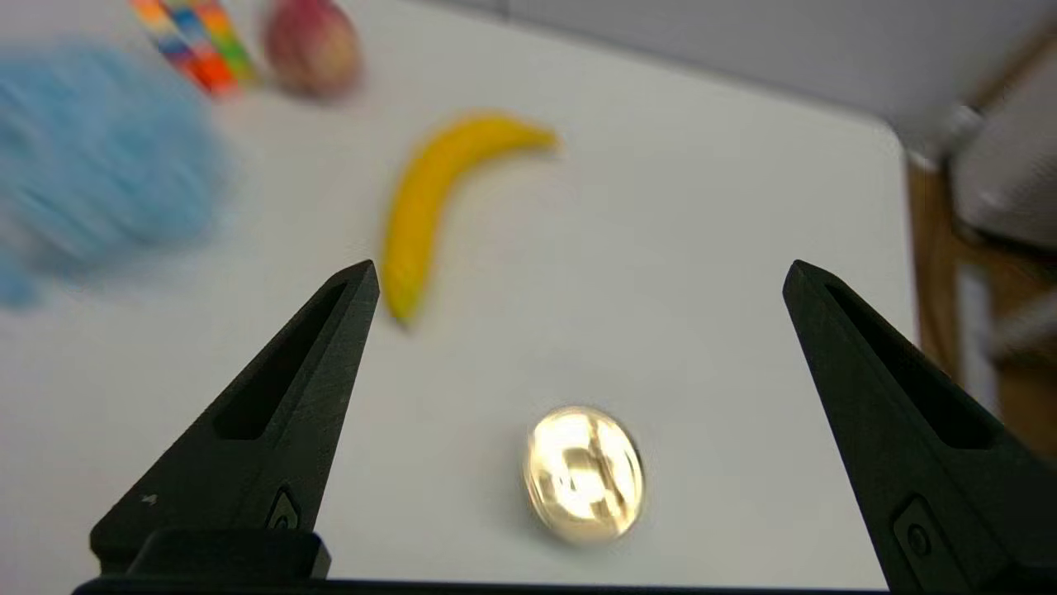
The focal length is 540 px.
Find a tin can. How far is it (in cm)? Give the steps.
Pixel: (583, 475)
Endpoints: (580, 407), (586, 542)
Size in pixels = √((586 - 580)² + (542 - 407)²) = 135 px
Actual size ≈ 7.1 cm
Distance from the camera = focal length × actual size / size in pixels = 540 × 7.1 / 135 = 28.4 cm
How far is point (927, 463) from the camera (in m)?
0.077
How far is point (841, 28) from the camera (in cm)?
46.5
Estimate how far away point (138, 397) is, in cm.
32.0
